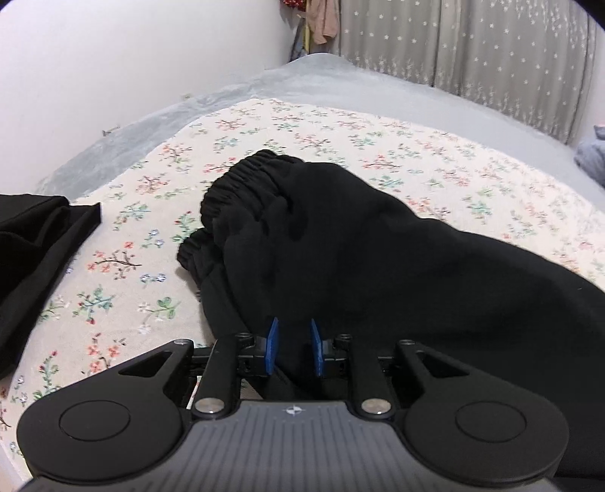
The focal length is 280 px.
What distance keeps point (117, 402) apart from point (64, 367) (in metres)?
0.16

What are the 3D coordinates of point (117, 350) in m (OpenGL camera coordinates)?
(-0.125, -0.062, -0.165)

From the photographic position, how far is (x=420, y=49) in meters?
1.42

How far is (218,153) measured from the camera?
380mm

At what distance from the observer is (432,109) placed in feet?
2.08

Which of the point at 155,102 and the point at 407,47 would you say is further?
the point at 407,47

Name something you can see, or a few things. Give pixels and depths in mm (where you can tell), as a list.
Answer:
- grey blanket [340, 79]: 808 mm
- star-patterned curtain [492, 49]
- floral sheet [265, 125]: 442 mm

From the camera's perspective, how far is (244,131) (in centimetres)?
42.6

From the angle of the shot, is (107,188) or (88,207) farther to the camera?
(107,188)

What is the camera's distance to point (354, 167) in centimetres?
34.9

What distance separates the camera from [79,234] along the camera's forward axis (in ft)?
0.78

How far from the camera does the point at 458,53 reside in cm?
130.1

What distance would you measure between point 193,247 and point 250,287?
0.235 ft

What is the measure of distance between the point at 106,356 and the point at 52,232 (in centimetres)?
16.5

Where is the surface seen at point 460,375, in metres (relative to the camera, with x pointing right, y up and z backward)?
(0.051, -0.034, -0.070)

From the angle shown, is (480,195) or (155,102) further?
(155,102)

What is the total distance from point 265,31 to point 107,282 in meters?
2.02

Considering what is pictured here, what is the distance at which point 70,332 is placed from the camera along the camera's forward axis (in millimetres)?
170
